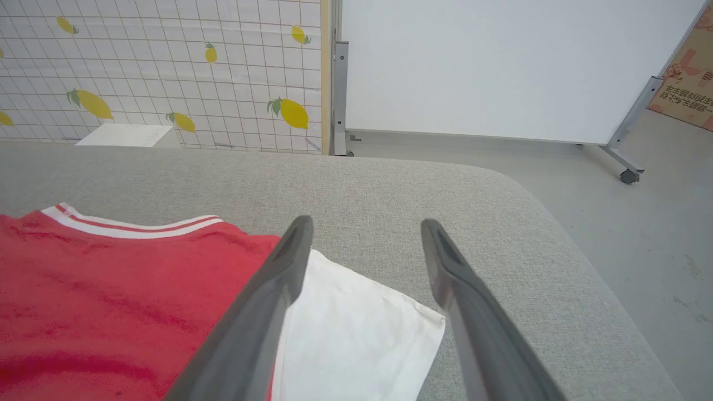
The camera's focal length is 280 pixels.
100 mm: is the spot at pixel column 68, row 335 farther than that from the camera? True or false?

true

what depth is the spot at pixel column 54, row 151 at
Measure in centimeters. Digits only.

32.7

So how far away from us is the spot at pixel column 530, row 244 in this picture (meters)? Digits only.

0.288

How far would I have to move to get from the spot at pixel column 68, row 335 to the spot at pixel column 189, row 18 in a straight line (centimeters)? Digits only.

74.4

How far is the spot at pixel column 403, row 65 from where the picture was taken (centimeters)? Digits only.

91.8

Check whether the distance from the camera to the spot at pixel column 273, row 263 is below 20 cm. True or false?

true

